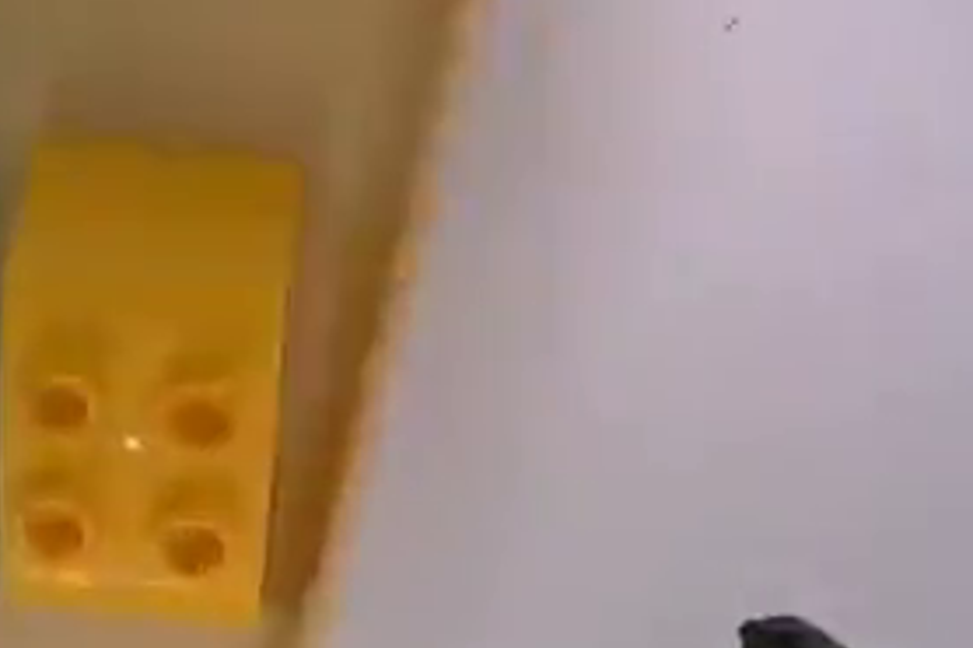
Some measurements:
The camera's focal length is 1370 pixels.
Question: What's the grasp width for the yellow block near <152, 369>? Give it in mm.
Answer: 32

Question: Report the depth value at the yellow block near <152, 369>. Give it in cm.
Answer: 15.5

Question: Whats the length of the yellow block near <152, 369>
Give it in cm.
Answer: 5.7

